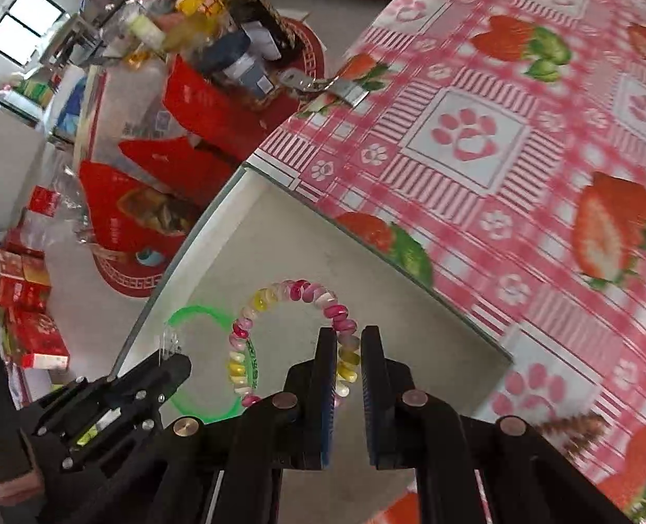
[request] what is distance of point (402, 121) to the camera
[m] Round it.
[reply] 0.22 m, roughly.
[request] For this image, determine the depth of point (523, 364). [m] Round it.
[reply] About 0.15 m from the camera.
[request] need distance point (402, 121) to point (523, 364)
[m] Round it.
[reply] Roughly 0.18 m in a straight line.
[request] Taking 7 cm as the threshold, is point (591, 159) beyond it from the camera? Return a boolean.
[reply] True
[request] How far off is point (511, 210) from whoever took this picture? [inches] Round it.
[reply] It's 7 in away.
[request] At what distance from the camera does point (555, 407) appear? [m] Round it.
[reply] It's roughly 0.14 m from the lens.
